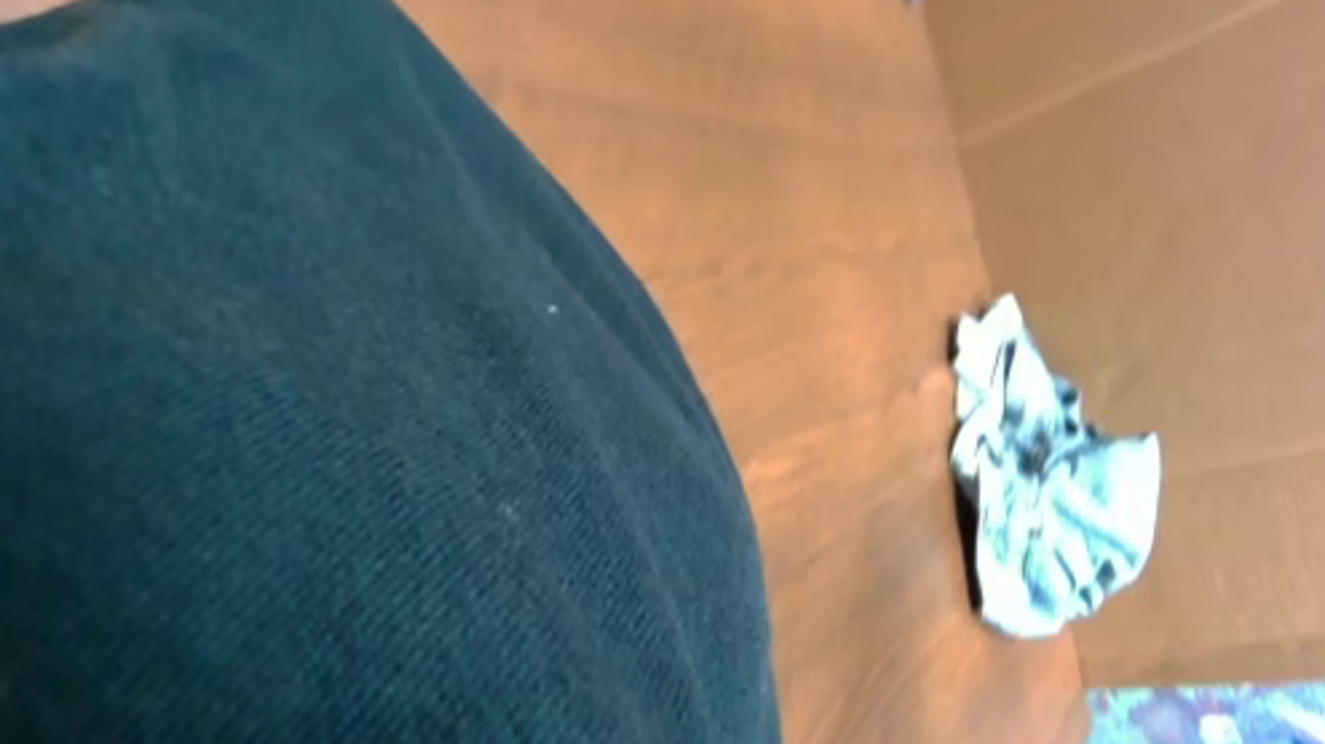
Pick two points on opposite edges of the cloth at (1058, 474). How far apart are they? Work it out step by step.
Physical size: about 26.6 cm
Edge pixels: (1031, 340), (1087, 615)
Size in the image = sqrt((1087 - 1031)^2 + (615 - 340)^2) = 281 px
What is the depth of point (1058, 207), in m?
0.851
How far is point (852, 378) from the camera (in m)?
0.632
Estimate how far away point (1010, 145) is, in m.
0.868
